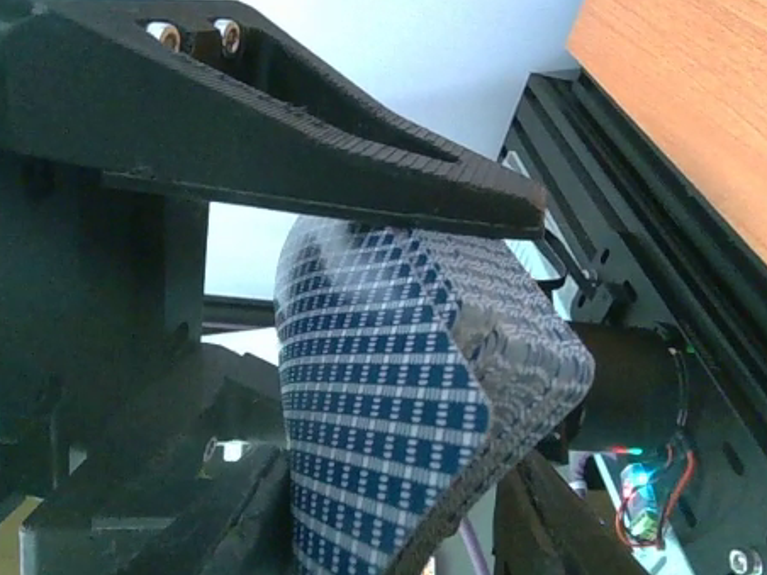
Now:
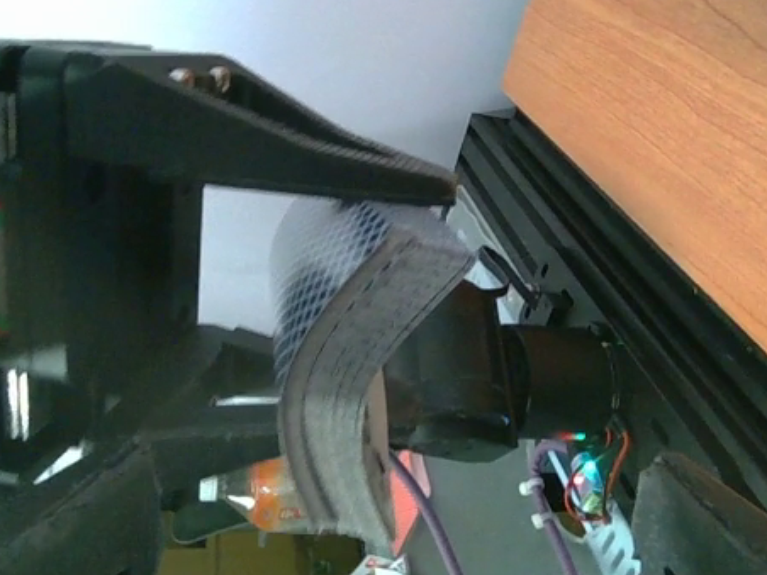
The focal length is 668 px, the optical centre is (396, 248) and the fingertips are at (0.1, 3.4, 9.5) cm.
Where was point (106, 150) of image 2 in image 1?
[38, 140]
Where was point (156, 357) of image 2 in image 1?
[140, 394]
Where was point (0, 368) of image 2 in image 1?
out of view
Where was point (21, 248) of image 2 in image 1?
out of view
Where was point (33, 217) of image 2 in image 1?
out of view
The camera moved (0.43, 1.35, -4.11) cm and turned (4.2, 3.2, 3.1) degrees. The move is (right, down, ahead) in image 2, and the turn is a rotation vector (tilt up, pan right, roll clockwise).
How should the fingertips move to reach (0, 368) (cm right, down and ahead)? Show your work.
Match in image 1: out of view, so can't triangulate
Estimated depth: about 14.5 cm
Right of the camera = (x - centre x) * depth / focal length = (0 - 396) * 14.5 / 668 = -8.6 cm
Down from the camera = (y - centre y) * depth / focal length = (368 - 248) * 14.5 / 668 = 2.6 cm
Offset = (right, down, depth) - fingertips = (-8.6, 2.6, 14.5) - (0.1, 3.4, 9.5) = (-8.7, -0.8, 5.0) cm
Between the fingers? no
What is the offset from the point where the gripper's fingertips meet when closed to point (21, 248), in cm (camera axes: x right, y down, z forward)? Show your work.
Match in image 1: out of view, so can't triangulate
Estimated depth: about 13.6 cm
Right of the camera = (x - centre x) * depth / focal length = (21 - 396) * 13.6 / 668 = -7.6 cm
Down from the camera = (y - centre y) * depth / focal length = (248 - 248) * 13.6 / 668 = 0.0 cm
Offset = (right, down, depth) - fingertips = (-7.6, 0.0, 13.6) - (0.1, 3.4, 9.5) = (-7.7, -3.4, 4.1) cm
Between the fingers? no
